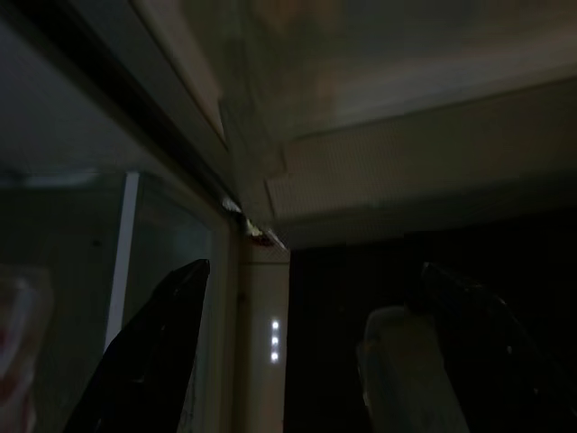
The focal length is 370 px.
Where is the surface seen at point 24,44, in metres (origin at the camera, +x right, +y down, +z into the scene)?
(-0.155, -0.099, 0.212)

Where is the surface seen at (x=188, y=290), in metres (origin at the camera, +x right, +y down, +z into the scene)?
(-0.027, 0.019, 0.095)

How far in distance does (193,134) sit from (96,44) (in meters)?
0.117

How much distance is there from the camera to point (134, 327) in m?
0.079

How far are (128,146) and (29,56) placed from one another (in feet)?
0.368

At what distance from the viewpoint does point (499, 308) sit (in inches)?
3.19

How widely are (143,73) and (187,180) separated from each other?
0.174 m

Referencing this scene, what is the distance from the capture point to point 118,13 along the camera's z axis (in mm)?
210

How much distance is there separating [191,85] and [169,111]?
3.4cm

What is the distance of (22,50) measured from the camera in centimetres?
21.5

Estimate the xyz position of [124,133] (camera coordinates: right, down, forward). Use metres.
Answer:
(-0.139, -0.069, 0.305)

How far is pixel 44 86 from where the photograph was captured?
0.801ft

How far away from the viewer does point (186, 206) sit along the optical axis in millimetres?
460

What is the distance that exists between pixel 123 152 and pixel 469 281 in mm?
321

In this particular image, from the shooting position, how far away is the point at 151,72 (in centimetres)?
26.0

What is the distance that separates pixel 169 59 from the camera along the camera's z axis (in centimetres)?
25.9

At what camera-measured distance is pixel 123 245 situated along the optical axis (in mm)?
331

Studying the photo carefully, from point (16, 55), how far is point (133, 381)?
23.6cm
